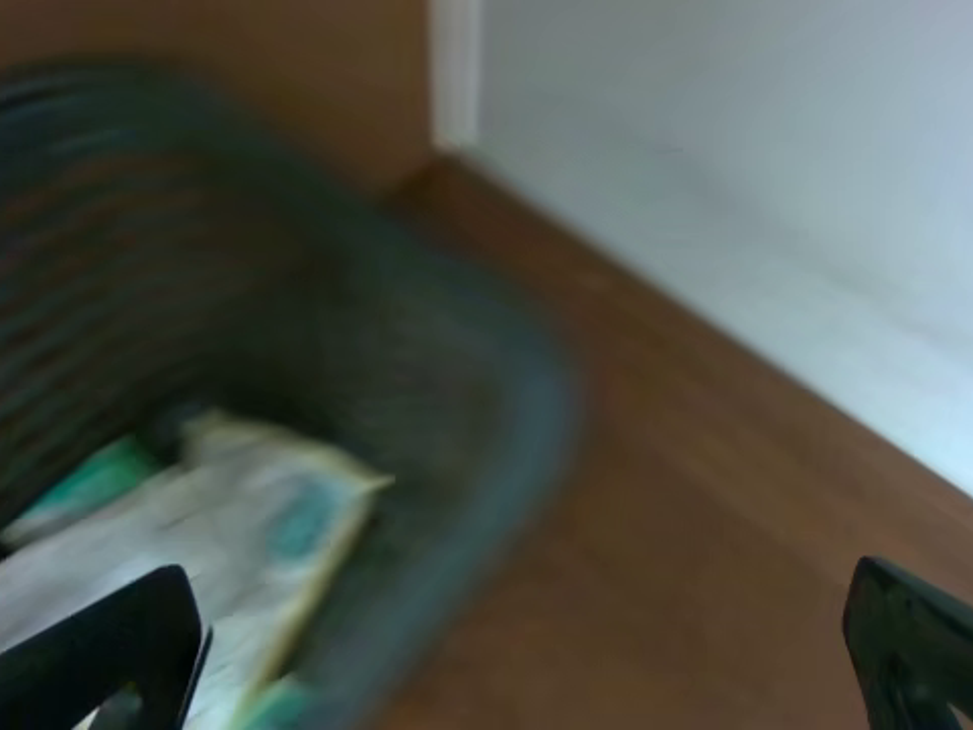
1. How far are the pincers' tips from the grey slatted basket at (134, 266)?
about 15.3 in
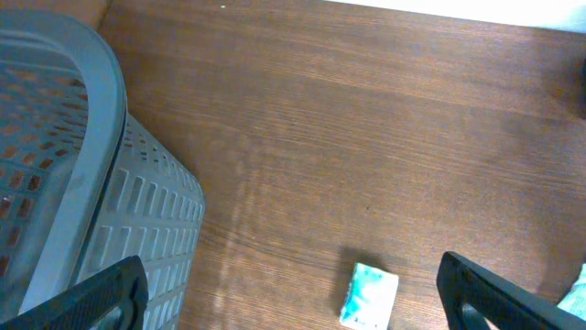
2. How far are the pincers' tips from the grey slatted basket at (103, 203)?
about 4.6 in
